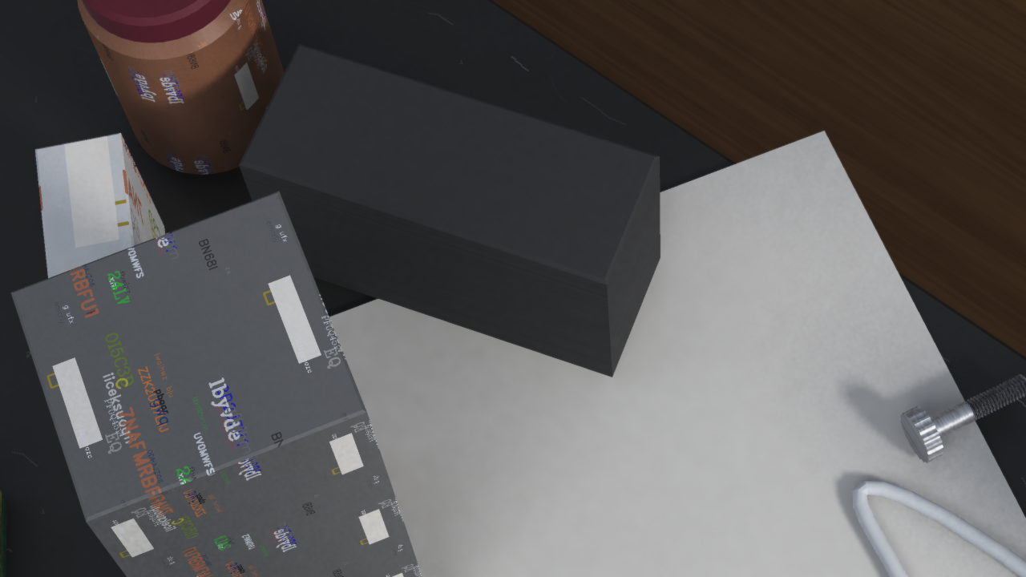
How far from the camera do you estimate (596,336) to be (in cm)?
76.2

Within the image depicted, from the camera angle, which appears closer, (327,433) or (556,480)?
(327,433)

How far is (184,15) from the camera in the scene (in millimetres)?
743

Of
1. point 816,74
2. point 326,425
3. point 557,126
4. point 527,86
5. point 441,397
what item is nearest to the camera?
point 326,425

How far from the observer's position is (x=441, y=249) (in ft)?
2.45

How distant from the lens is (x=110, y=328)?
58.3 cm

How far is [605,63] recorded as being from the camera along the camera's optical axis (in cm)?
171.5

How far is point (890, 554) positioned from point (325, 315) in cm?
26.2

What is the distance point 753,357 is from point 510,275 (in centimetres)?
10.5

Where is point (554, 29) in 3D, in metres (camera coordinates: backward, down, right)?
(-1.731, -0.205, 0.033)

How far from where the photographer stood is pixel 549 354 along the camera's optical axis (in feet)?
2.61

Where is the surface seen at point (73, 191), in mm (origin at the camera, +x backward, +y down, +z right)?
(-756, -34, -151)

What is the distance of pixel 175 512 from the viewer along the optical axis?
578 mm

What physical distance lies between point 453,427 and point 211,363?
8.71 inches

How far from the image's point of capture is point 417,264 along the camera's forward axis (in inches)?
30.14

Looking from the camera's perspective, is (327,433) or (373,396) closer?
(327,433)

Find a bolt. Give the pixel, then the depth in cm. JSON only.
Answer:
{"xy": [955, 417], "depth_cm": 76.3}

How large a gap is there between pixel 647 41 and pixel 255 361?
1.09 metres
